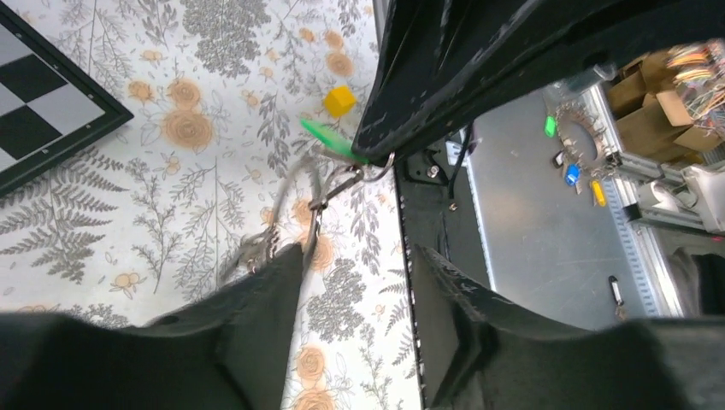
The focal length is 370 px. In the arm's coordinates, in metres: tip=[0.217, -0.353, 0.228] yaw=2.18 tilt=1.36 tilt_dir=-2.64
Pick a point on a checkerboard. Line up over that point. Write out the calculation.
Checkerboard: at (59, 111)
Going straight down, the gripper lands at: (258, 327)
Gap right in the image ~ -0.185 m
Gap up in the image ~ 0.152 m
Image right, in the arm's axes = (cos(yaw), sin(yaw)) = (cos(2.18), sin(2.18)) = (-0.572, 0.820)
Image up, in the arm's axes = (-sin(yaw), cos(yaw)) = (-0.820, -0.572)
Move = gap right * image right + gap up * image up = -0.185 * (-0.572, 0.820) + 0.152 * (-0.820, -0.572) = (-0.019, -0.239) m
New position = tip + move = (0.217, -0.353) + (-0.019, -0.239) = (0.198, -0.592) m
Length of the move = sqrt((-0.019)**2 + (-0.239)**2) = 0.240 m
Already lined up (within 0.02 m)? 0.240 >= 0.02, so no
